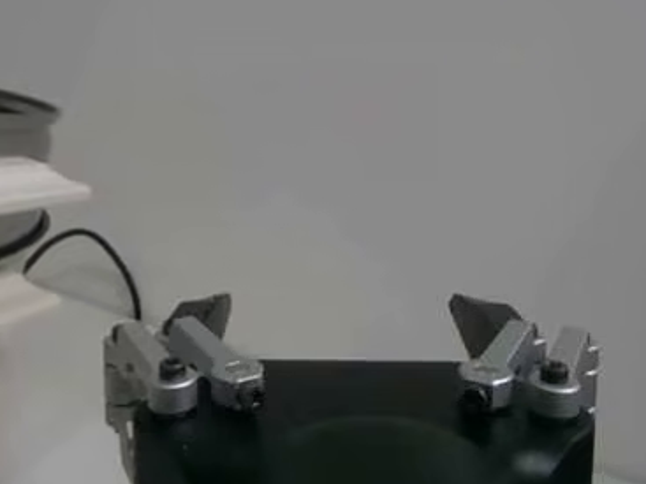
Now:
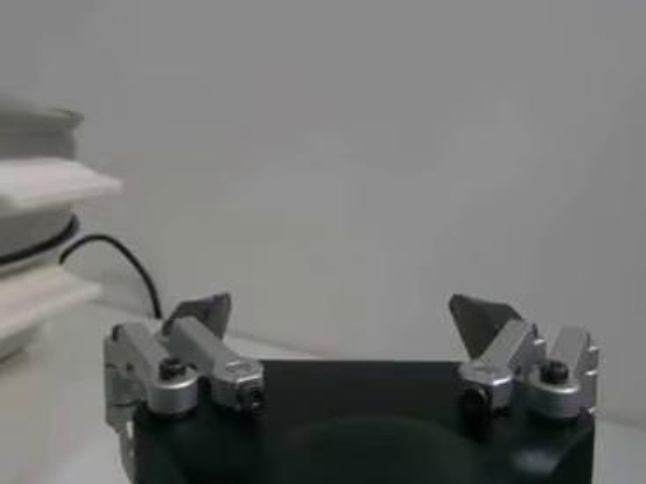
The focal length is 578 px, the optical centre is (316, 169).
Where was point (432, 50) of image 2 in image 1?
[438, 66]
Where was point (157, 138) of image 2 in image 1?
[148, 134]
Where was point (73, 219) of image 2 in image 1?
[42, 220]
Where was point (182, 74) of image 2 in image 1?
[178, 71]
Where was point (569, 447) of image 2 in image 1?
on the gripper
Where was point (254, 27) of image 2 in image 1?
[256, 27]
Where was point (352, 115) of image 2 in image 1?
[350, 127]
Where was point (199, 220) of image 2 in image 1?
[185, 223]
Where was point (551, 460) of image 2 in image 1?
on the gripper
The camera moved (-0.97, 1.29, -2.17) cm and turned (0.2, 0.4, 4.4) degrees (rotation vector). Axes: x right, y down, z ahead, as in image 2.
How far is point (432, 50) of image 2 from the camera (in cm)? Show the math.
In image 1: (438, 66)
Lens distortion: small
Corrected for the turn = (438, 66) rotated by (-0.2, -0.4, -4.4) degrees = (426, 59)
Shift in y = 59 - 50 = 9 px, too small to triangulate
Depth by eye ≈ 53.2 cm
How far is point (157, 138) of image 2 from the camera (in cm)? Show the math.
In image 1: (148, 134)
Lens distortion: small
Corrected for the turn = (148, 134) rotated by (-0.2, -0.4, -4.4) degrees = (142, 149)
Shift in x = 142 - 157 = -15 px
Pixels from centre = 142 - 316 = -174 px
Depth = (focal length * move right - pixels from centre * move ahead) / shift = (578 * (-0.97) - (-174) * (-2.17)) / (-15) = (-560.66 - 377.58) / (-15) = -938.24 / (-15) = 62.5 cm
